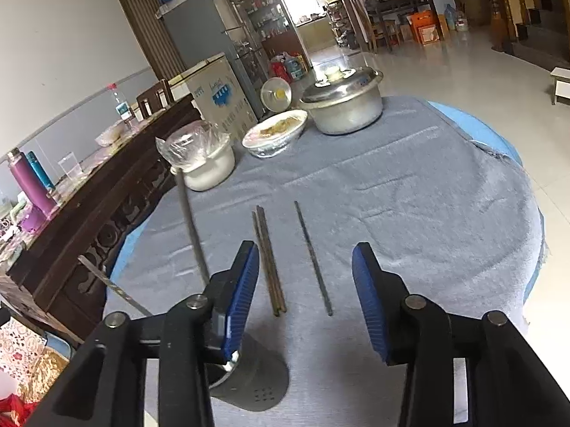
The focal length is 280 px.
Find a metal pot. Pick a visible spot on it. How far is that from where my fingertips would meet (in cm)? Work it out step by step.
Where the fingertips would meet: at (305, 251), depth: about 12.9 cm
Metal pot: at (344, 102), depth: about 59.4 cm
Forward = object depth - fingertip depth = 59.4 - 12.9 = 46.5 cm
Right of the fingertips: about 9.0 cm
Down from the fingertips: about -19.2 cm
Distance = sqrt(forward^2 + right^2 + down^2) = sqrt(46.5^2 + 9.0^2 + (-19.2)^2) = 51.1 cm
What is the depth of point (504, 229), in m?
0.283
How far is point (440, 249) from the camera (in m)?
0.309
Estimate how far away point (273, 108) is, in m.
2.841
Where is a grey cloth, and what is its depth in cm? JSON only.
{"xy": [447, 214], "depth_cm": 34.7}
